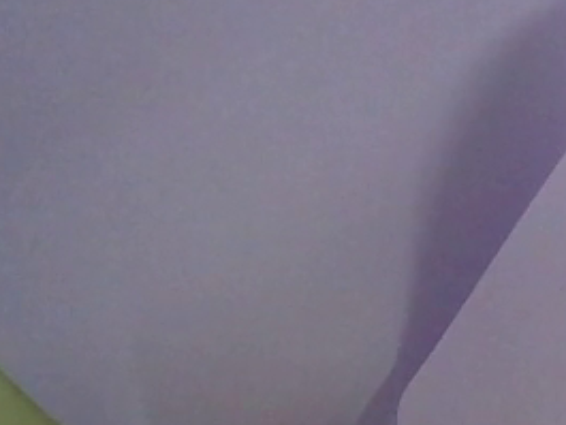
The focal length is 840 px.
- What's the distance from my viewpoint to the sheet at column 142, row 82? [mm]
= 114
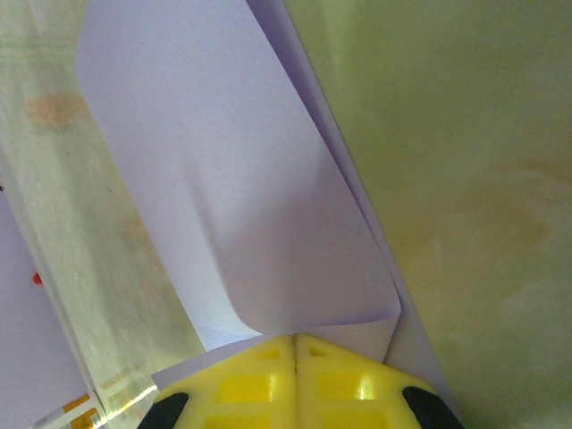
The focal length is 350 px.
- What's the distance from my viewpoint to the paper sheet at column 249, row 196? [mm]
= 90
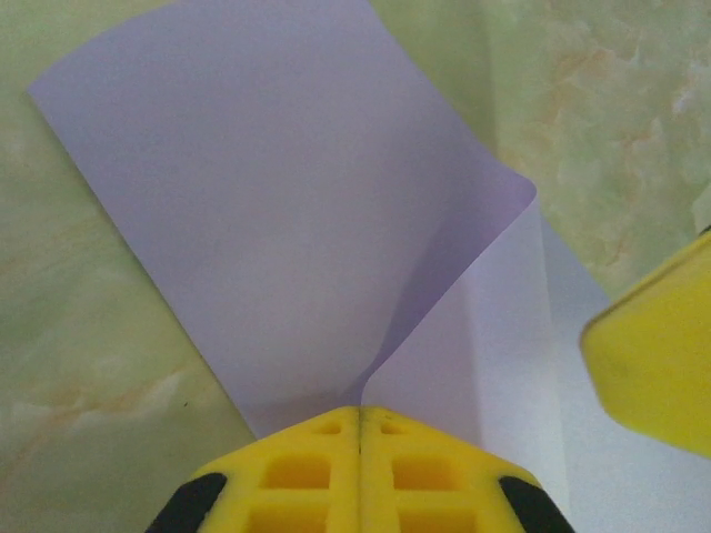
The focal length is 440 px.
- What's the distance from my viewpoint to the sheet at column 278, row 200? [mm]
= 111
